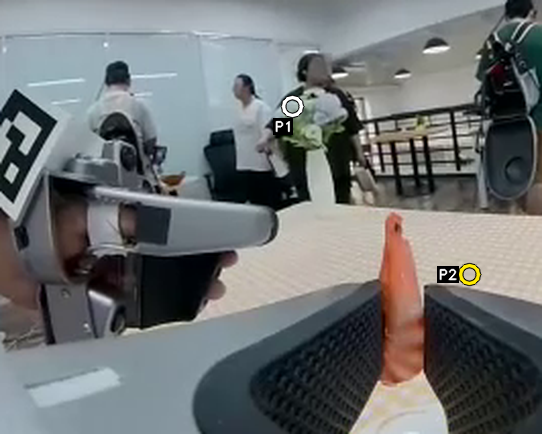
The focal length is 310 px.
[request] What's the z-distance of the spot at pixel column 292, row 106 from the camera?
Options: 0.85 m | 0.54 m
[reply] 0.85 m
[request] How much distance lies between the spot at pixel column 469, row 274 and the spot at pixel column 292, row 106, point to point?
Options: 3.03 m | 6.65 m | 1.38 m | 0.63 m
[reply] 0.63 m
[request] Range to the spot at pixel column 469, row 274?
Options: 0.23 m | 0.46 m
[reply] 0.46 m
